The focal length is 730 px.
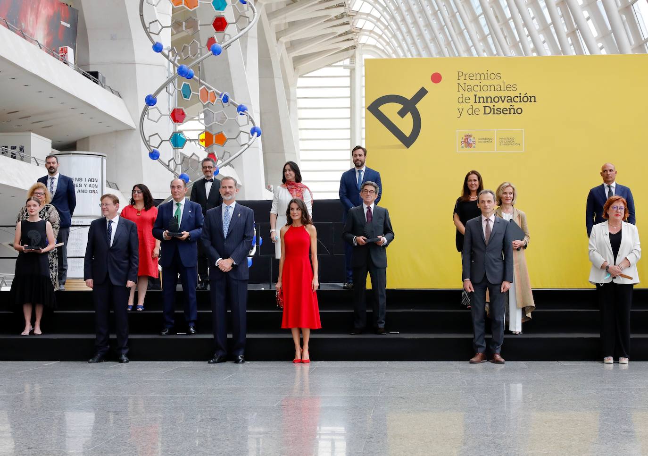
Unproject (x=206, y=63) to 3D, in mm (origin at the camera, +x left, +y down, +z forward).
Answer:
(4369, -6144, 27344)

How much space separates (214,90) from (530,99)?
18.4 ft

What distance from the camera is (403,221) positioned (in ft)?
31.7

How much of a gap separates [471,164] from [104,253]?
4764 millimetres

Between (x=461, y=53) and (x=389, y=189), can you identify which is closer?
(x=389, y=189)

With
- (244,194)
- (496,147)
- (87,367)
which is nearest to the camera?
(87,367)

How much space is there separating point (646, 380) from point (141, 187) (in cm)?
588

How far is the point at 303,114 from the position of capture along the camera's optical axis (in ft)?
210

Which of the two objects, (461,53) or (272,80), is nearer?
(461,53)

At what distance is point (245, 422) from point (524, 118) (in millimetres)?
6478

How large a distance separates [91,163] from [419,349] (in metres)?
7.98

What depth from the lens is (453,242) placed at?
9594mm

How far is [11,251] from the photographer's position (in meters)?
22.1

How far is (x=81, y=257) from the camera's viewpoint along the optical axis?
1191 centimetres

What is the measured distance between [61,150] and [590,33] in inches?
672

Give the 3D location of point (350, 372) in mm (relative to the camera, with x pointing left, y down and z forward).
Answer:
(-251, 1356, 6902)

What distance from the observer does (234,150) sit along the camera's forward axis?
1064 inches

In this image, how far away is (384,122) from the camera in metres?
9.61

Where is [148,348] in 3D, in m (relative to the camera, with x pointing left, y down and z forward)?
(1.90, 1.30, 7.92)

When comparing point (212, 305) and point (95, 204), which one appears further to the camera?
point (95, 204)

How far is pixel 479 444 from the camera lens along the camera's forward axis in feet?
13.1

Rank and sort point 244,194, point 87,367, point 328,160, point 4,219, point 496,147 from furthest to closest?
point 328,160 > point 244,194 > point 4,219 > point 496,147 > point 87,367

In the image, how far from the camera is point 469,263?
7512 millimetres
